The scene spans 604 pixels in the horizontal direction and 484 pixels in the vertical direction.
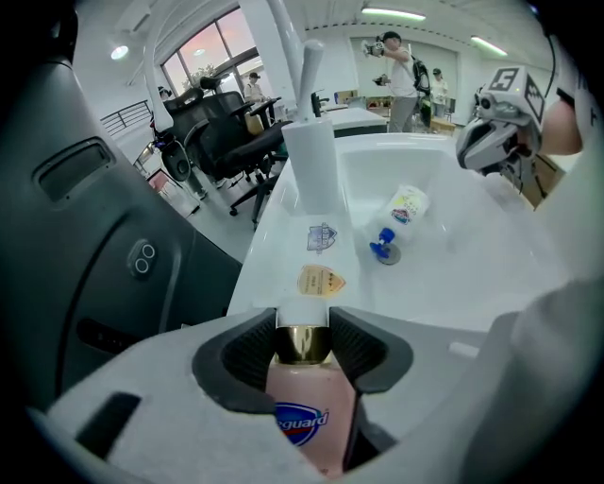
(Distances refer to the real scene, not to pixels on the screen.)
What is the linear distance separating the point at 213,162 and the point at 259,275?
2.886 feet

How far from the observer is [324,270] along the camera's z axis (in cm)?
14.3

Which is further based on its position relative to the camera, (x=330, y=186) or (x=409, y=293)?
(x=409, y=293)

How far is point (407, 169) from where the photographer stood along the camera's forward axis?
12.15 inches

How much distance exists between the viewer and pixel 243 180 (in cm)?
169.1

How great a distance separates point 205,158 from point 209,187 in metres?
1.610

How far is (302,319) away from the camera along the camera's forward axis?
0.101 metres

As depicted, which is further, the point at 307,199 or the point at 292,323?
the point at 307,199

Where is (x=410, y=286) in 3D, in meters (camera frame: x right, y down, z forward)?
(0.225, 0.102, 0.248)

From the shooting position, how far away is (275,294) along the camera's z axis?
128mm

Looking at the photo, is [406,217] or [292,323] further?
[406,217]

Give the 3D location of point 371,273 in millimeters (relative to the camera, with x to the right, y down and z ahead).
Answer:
(150, 77, 287)

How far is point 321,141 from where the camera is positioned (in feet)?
0.418

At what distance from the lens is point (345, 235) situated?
0.552 feet

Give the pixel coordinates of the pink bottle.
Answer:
(307, 408)

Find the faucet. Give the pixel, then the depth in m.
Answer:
(310,160), 0.141 m

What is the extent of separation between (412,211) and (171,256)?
1.601 ft

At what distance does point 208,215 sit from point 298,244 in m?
1.653

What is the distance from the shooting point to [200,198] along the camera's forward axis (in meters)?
1.786
